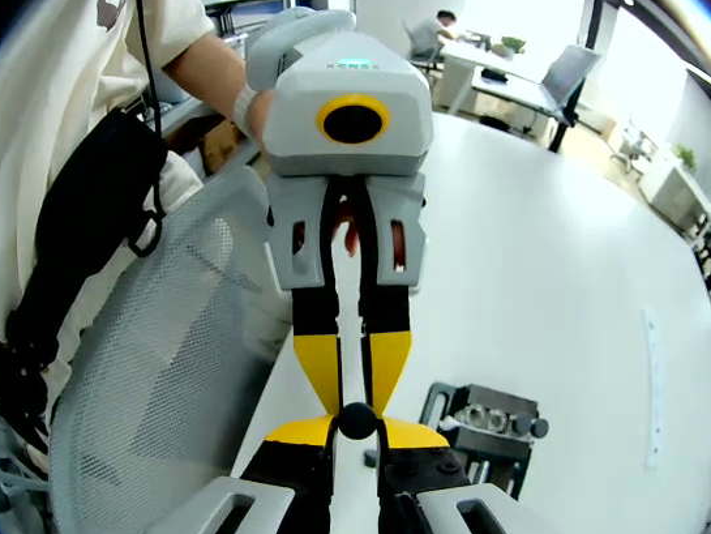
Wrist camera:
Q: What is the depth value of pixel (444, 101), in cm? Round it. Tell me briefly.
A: The distance between the lens and pixel (444, 101) is 244 cm.
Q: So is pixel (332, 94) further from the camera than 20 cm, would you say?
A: Nope.
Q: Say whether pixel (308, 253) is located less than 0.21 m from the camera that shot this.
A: Yep.
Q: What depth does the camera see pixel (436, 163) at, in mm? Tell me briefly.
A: In this image, the depth of pixel (436, 163) is roughly 494 mm.
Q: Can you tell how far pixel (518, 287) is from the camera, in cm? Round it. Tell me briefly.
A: From the lens, pixel (518, 287) is about 33 cm away.
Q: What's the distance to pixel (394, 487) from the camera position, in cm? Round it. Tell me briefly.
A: Looking through the camera, pixel (394, 487) is about 6 cm away.
